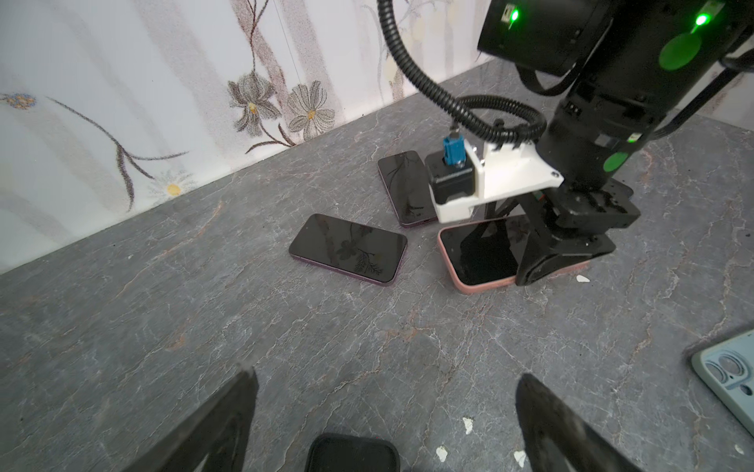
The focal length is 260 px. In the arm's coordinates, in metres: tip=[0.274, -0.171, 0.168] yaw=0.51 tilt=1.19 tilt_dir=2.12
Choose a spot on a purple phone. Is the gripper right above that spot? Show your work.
Purple phone: at (362, 251)
Going straight down, the gripper lands at: (404, 440)
Offset right in the picture ≈ -0.041 m
Offset up in the picture ≈ 0.179 m
Picture right, in the arm's axes = (cos(yaw), sin(yaw)) = (cos(0.51), sin(0.51)) = (0.873, 0.488)
Picture up, in the arm's axes = (-sin(yaw), cos(yaw)) = (-0.488, 0.873)
Move = offset right * picture right + offset up * picture up = -0.041 * (0.873, 0.488) + 0.179 * (-0.488, 0.873) = (-0.123, 0.136) m
New position = tip + move = (0.274, -0.171) + (-0.123, 0.136) = (0.151, -0.035) m
Distance to move = sqrt((-0.123)^2 + 0.136^2) = 0.183 m
Lined up (within 0.02 m)? 0.183 >= 0.02, so no
